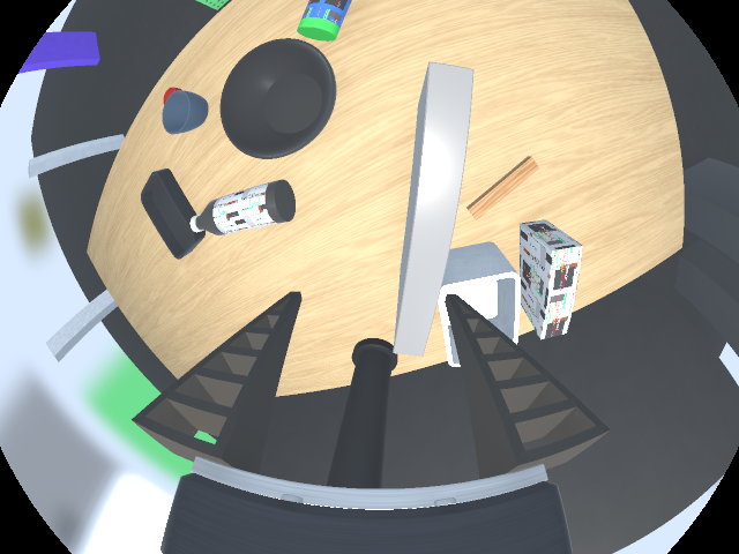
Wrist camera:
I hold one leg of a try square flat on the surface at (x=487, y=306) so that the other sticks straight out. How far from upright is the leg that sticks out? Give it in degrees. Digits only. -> 0
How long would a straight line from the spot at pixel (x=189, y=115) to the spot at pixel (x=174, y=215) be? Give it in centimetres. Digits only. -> 21.8
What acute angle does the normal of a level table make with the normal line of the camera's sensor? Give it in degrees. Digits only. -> 30
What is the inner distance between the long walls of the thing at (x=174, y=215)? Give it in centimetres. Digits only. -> 8.8
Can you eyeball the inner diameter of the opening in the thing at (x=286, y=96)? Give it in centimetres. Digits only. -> 15.4
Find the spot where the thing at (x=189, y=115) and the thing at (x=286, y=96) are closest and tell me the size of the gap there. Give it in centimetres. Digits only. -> 7.3
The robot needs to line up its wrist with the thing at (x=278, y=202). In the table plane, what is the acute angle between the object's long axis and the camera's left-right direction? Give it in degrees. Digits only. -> 9
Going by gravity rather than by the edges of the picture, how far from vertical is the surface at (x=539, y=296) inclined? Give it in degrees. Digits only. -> 0
